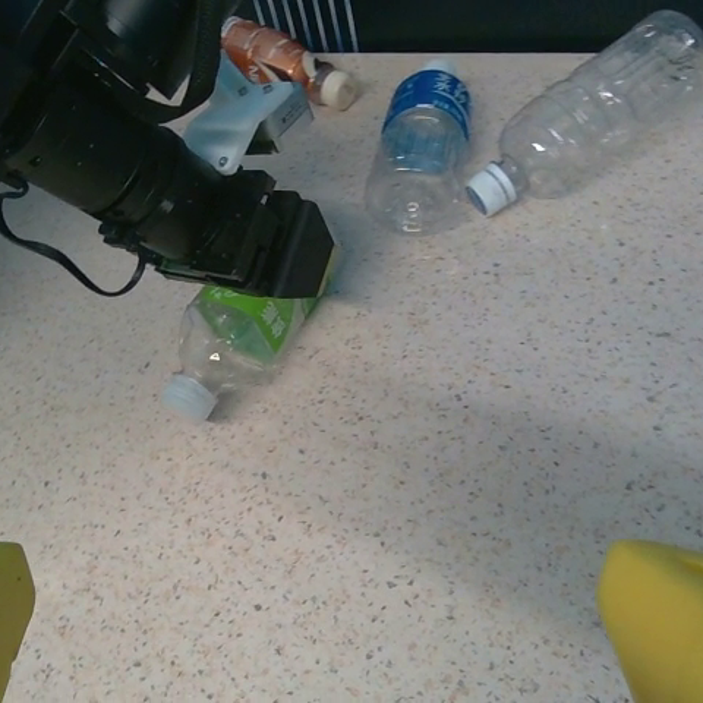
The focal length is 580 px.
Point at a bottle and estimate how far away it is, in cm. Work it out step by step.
Position in the image: (560, 139)
Opposite edges: (560, 82), (616, 154)
Span in the image = √((616 − 560)² + (154 − 82)²) = 91 px
Actual span ≈ 6.1 cm
Distance = focal length × actual span / span in the image = 580 × 6.1 / 91 = 38.9 cm
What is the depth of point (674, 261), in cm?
35.0
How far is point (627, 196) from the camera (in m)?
0.388
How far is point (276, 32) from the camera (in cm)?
55.0
